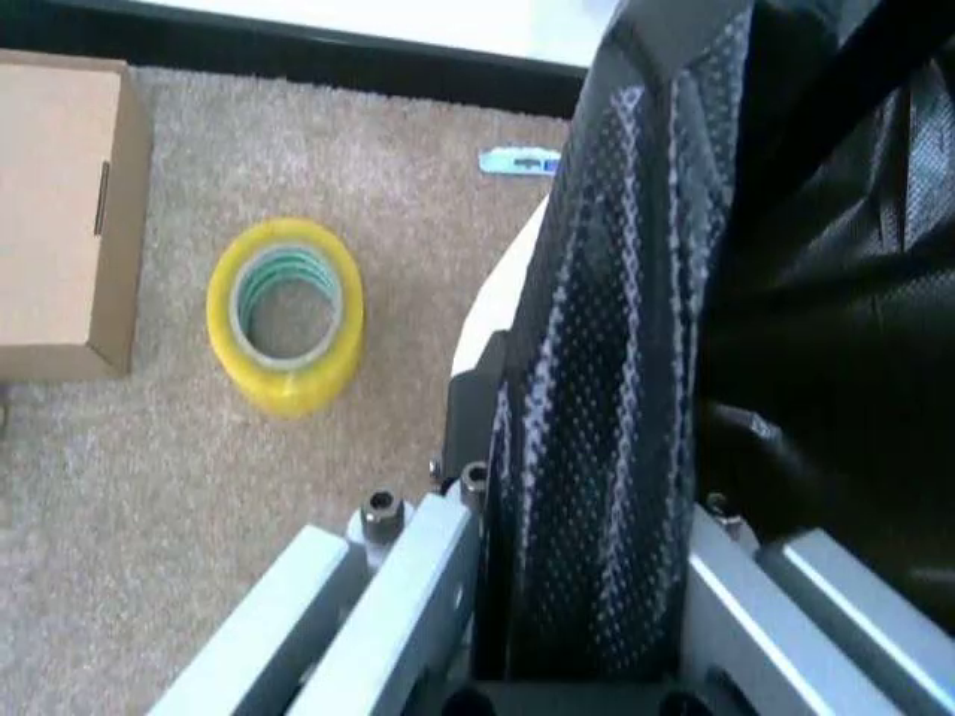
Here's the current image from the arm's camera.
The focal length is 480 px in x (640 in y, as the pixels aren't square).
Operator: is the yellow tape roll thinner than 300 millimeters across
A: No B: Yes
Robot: B
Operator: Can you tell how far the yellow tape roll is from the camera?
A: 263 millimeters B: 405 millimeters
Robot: B
